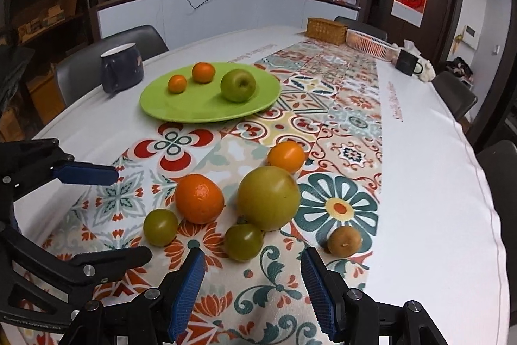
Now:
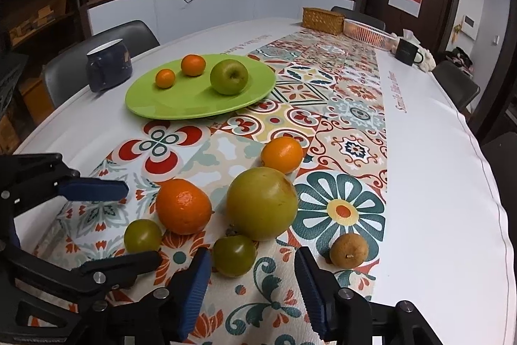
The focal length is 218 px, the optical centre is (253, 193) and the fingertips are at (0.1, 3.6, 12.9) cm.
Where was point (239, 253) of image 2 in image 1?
[248, 240]
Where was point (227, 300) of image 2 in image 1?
[236, 282]
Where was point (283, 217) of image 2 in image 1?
[287, 210]
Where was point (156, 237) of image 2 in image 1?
[173, 225]
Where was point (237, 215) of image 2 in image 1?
[246, 207]
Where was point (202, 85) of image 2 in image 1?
[213, 91]
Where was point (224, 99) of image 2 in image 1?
[233, 105]
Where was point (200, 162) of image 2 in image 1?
[211, 162]
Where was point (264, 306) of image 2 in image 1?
[269, 288]
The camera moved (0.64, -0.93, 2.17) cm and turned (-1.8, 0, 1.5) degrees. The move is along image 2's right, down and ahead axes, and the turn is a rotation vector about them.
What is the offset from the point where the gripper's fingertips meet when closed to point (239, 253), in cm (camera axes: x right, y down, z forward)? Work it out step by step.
In image 1: (248, 240)
Lens distortion: too large to triangulate
Estimated depth ≈ 12.6 cm
Right of the camera = (x - centre x) · depth / focal length = (239 - 253) · 12.6 / 218 = -0.8 cm
Down from the camera = (y - centre y) · depth / focal length = (253 - 193) · 12.6 / 218 = 3.5 cm
From the fingertips = (right, down, depth) - fingertips = (-0.8, 3.5, 12.6) - (0.1, 3.6, 12.9) = (-0.9, -0.1, -0.3) cm
Between the fingers? yes
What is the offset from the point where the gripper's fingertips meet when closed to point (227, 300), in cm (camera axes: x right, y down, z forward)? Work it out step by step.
In image 1: (236, 282)
Lens distortion: too large to triangulate
Estimated depth ≈ 12.9 cm
Right of the camera ≈ -1.7 cm
Down from the camera ≈ 6.9 cm
From the fingertips = (right, down, depth) - fingertips = (-1.7, 6.9, 12.9) - (0.1, 3.6, 12.9) = (-1.8, 3.3, 0.0) cm
Between the fingers? no
